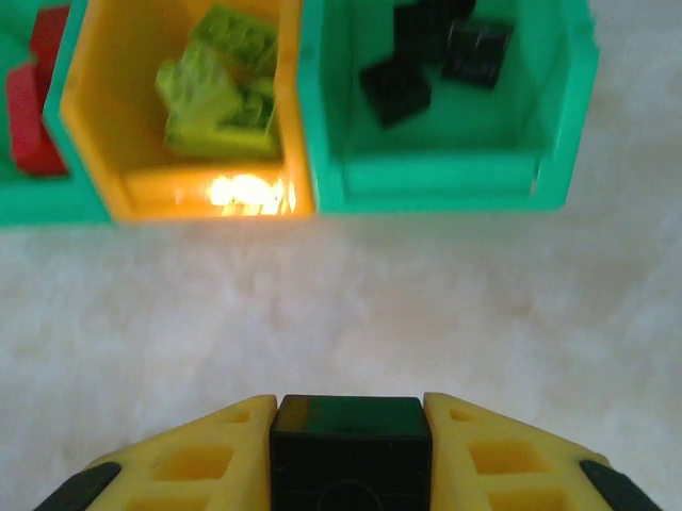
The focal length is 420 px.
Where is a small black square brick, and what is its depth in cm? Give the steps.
Pixel: (396, 87)
Edges: (383, 61), (410, 116)
Size in the image = √((410 − 383)² + (116 − 61)²) = 61 px
Real size ≈ 3.5 cm
Depth = focal length × real size / size in the image = 420 × 3.5 / 61 = 24.1 cm
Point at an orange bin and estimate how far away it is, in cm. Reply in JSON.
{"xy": [114, 116], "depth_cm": 22.8}
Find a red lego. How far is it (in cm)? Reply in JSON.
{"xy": [36, 157], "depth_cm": 24.2}
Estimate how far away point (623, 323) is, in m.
0.205
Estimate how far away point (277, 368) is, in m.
0.234
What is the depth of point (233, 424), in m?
0.076
